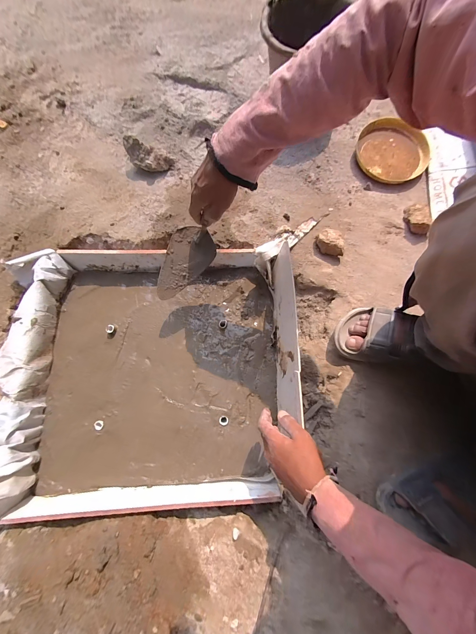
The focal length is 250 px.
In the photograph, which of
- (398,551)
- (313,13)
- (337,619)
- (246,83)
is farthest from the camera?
(246,83)

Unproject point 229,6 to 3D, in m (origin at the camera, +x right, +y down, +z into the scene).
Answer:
(-0.027, -1.028, 0.818)

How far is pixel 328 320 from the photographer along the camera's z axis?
54.1 cm

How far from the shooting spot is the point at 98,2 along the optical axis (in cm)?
82.8

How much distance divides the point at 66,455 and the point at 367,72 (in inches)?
30.34

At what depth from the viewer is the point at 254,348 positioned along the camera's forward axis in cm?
55.3

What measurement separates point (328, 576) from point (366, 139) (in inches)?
37.07

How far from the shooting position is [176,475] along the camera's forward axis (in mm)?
494

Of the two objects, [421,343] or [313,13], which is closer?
[421,343]

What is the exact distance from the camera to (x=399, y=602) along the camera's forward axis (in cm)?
23.0

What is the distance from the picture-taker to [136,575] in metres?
0.409

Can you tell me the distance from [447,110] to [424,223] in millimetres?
419

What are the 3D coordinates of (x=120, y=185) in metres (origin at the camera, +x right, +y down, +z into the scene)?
(-0.296, -0.332, 0.625)

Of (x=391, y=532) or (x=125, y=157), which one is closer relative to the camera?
(x=391, y=532)

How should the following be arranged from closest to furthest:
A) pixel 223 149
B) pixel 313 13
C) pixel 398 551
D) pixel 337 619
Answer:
1. pixel 398 551
2. pixel 223 149
3. pixel 337 619
4. pixel 313 13

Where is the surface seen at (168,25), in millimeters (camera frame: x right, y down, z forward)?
(-223, -932, 790)

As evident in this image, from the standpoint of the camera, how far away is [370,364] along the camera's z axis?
1.646 ft

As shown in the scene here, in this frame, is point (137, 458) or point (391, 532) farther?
point (137, 458)

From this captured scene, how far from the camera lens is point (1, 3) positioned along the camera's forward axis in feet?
2.691

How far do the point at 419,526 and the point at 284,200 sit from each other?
68.9 cm

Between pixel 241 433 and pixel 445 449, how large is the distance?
14.74 inches

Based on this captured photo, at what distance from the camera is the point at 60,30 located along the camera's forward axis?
78.2 cm

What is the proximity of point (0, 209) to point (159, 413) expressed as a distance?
2.066 feet
